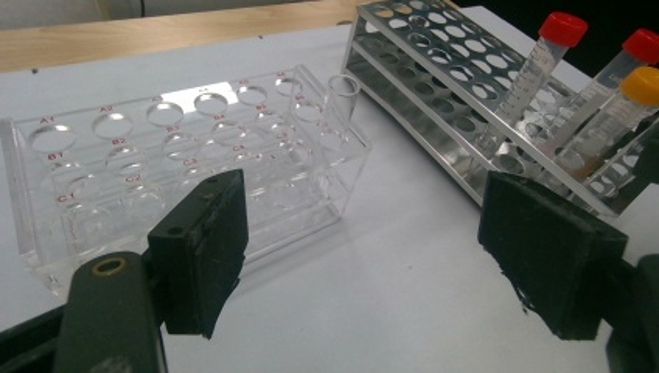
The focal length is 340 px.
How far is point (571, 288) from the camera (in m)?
0.061
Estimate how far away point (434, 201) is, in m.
0.267
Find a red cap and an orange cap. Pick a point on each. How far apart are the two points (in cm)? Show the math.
Red cap: at (563, 27), depth ~ 18.2 cm
Orange cap: at (639, 86), depth ~ 17.7 cm
Gap in the image plane ~ 5.0 cm
Depth gap = 18.2 - 17.7 = 0.5 cm
Distance = sqrt(gap in the image plane**2 + depth gap**2) = sqrt(5.0**2 + 0.5**2) = 5.0 cm
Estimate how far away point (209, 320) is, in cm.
7.5
